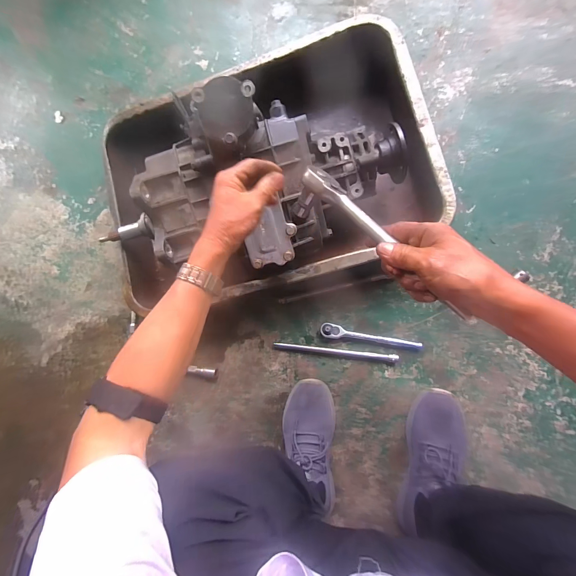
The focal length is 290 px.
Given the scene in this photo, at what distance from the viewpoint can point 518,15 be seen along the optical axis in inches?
22.59

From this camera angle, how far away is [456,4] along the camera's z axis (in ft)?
1.926

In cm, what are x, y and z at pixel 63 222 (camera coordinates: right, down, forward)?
(-56.9, -16.7, 74.2)

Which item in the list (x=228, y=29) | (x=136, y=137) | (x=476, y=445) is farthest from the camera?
(x=228, y=29)

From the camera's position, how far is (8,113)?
2.607 ft

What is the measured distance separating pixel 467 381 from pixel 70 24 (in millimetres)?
1250

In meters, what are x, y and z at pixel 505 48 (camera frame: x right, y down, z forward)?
(0.427, -0.471, 0.577)

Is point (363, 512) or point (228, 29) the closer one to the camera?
point (363, 512)

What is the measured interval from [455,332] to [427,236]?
14.58 inches

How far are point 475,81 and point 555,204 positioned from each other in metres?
0.288

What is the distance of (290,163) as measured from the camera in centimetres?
46.8

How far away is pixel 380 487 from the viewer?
57.6cm

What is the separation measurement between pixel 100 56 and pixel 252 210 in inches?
30.13

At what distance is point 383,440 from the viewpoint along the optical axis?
575 millimetres

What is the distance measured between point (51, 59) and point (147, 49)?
285 mm

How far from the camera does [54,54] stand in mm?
772

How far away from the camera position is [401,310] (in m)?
0.592

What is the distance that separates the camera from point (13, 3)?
0.801 metres

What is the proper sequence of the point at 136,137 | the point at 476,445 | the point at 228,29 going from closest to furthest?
1. the point at 476,445
2. the point at 136,137
3. the point at 228,29

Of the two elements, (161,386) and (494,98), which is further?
(494,98)

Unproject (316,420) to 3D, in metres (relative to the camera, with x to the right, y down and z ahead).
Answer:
(0.053, 0.251, 0.553)

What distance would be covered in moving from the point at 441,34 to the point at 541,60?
196 millimetres

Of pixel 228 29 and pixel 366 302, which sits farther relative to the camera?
pixel 228 29
